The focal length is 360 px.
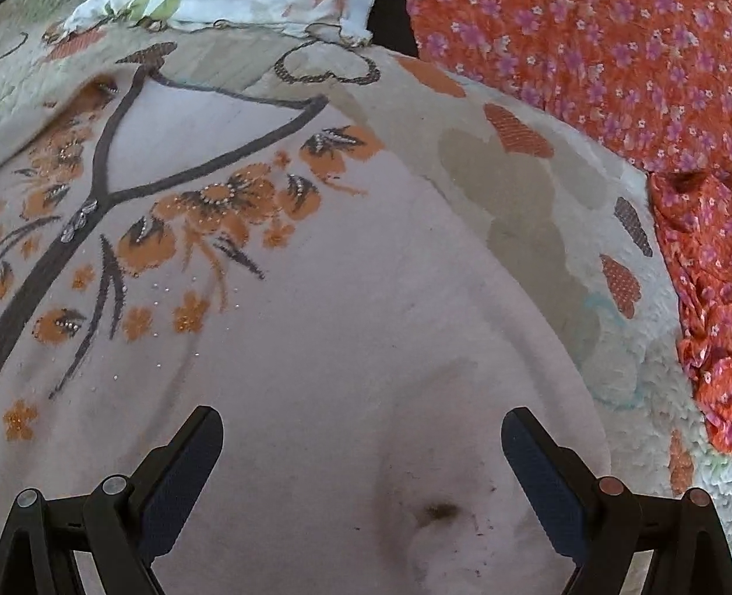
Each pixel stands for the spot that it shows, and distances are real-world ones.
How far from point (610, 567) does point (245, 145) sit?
250 mm

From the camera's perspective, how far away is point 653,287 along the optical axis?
281 millimetres

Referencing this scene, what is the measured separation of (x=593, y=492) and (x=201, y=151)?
0.810 ft

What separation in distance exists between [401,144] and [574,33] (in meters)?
0.327

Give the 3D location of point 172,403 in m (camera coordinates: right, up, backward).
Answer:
(-0.077, -0.042, -0.124)

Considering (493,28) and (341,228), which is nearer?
(341,228)

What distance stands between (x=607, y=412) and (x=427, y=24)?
47.7 centimetres

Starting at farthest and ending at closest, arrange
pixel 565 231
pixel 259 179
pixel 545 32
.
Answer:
pixel 545 32, pixel 565 231, pixel 259 179

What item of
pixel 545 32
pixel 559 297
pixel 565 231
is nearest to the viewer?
pixel 559 297

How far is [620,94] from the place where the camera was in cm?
34.1

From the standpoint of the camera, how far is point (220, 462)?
4.71 inches

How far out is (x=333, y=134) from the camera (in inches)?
8.91

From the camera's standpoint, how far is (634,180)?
39.7 cm

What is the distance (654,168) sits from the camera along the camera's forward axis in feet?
1.302

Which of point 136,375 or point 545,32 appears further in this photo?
point 545,32

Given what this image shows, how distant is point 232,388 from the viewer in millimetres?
136

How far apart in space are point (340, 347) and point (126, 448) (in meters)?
0.104

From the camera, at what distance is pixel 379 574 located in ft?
0.369

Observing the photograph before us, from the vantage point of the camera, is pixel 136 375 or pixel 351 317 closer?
pixel 136 375

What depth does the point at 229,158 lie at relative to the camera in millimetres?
196

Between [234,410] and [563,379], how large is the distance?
18.3 centimetres

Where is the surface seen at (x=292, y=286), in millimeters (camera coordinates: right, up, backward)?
(-34, 5, -167)

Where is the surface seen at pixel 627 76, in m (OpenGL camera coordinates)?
(0.351, 0.299, -0.316)
